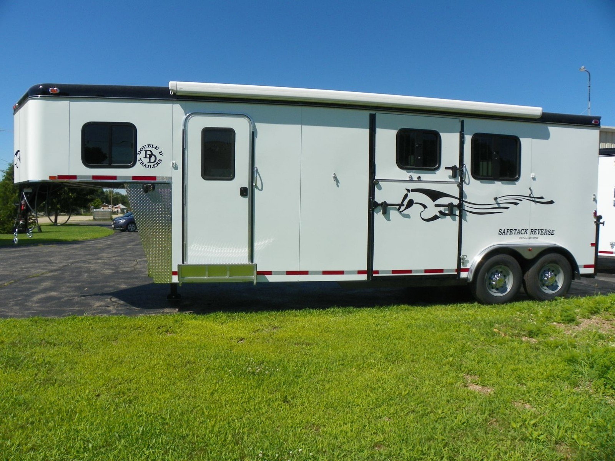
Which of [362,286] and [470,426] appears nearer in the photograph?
[470,426]

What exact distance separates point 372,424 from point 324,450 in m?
0.49

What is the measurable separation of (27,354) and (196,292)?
418 centimetres

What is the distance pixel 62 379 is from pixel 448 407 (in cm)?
327

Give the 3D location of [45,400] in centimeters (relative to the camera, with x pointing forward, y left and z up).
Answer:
(404, 206, -134)

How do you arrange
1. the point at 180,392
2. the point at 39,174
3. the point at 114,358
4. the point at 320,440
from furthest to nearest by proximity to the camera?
the point at 39,174, the point at 114,358, the point at 180,392, the point at 320,440

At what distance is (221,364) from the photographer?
487 cm

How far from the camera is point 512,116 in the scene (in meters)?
7.88

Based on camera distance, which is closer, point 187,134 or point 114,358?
point 114,358

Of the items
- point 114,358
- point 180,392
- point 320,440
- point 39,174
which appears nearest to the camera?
point 320,440

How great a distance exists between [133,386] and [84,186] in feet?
12.7

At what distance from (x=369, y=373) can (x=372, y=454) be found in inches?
54.1

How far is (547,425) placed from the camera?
3.71 m

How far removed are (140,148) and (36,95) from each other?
1500mm

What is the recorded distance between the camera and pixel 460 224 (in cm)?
779

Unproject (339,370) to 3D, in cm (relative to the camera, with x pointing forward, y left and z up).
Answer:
(479, -29, -130)

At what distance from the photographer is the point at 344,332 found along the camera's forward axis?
240 inches

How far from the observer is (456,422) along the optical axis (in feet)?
12.3

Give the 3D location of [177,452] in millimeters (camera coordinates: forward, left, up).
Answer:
(3330, 840, -1439)

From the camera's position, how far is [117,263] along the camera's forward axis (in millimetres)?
13461

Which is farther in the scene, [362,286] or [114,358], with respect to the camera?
[362,286]

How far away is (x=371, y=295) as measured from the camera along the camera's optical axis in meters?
9.24

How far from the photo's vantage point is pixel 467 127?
7758 mm
